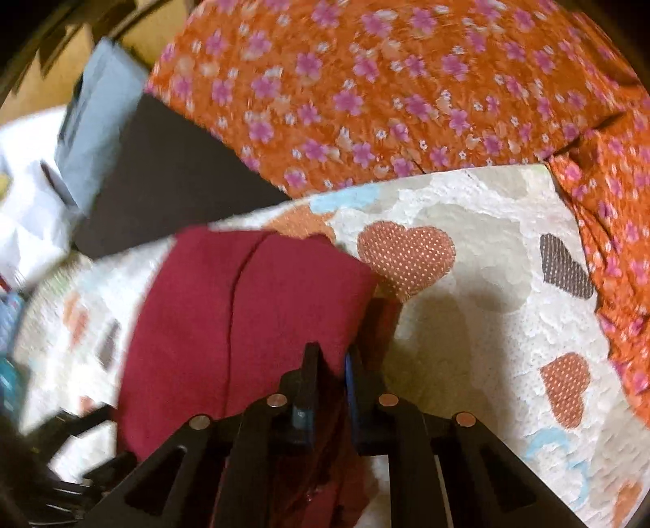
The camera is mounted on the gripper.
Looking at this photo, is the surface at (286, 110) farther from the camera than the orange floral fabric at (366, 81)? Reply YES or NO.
YES
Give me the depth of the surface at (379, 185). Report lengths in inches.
Looks like 11.1 inches.
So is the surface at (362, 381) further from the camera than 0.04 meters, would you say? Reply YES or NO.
YES
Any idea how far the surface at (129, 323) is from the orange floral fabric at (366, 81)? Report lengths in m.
About 0.411 meters, straight-line.
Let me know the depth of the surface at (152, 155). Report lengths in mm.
It's about 269 millimeters away.
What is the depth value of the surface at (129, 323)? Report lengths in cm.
The depth is 25.5 centimeters.
